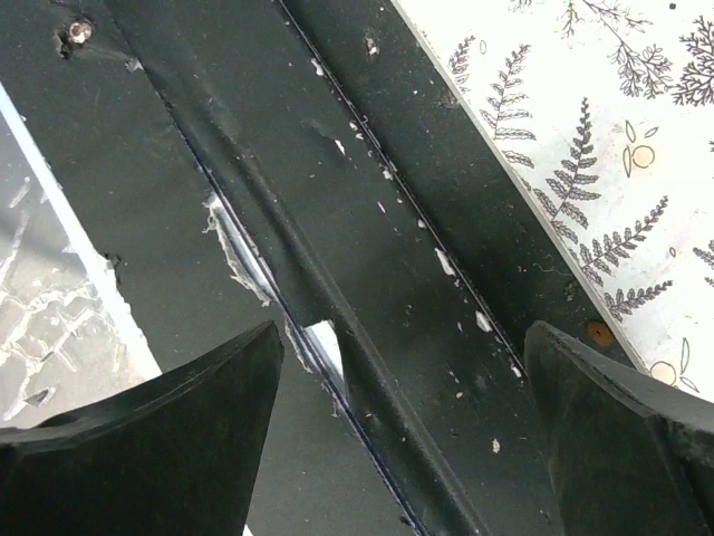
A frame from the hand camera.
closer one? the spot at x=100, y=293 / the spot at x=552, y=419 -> the spot at x=552, y=419
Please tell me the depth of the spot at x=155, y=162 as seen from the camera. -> 8.0 inches
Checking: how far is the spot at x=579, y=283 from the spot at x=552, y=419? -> 2.5 inches
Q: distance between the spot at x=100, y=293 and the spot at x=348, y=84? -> 5.2 inches
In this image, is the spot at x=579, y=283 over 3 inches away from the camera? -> yes
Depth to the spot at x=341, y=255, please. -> 7.2 inches
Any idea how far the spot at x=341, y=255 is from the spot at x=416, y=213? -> 1.3 inches
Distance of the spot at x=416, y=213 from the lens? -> 6.9 inches
